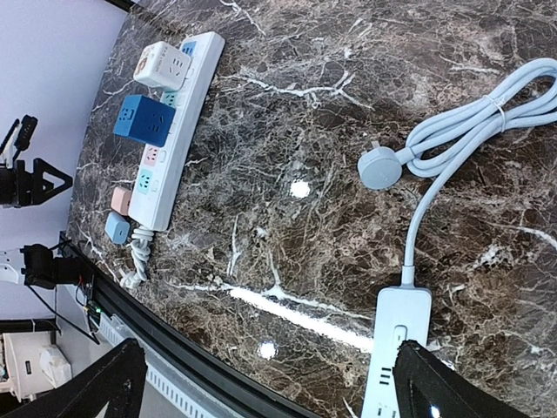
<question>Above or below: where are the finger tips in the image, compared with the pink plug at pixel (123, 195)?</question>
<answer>Below</answer>
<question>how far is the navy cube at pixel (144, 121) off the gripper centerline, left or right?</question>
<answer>Left: 16.8cm</answer>
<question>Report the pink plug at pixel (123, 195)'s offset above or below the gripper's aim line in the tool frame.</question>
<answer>Down: 8.8cm</answer>
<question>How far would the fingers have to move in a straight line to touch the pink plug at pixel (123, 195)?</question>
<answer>44.4cm</answer>
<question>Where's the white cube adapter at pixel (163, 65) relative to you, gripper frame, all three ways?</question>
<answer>Left: 14.6cm; up: 11.0cm; forward: 34.0cm</answer>
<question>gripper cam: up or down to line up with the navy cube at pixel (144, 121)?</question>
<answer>Up</answer>
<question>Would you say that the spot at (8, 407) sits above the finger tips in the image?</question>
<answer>No</answer>
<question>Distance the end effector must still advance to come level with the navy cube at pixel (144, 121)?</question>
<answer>31.0cm</answer>
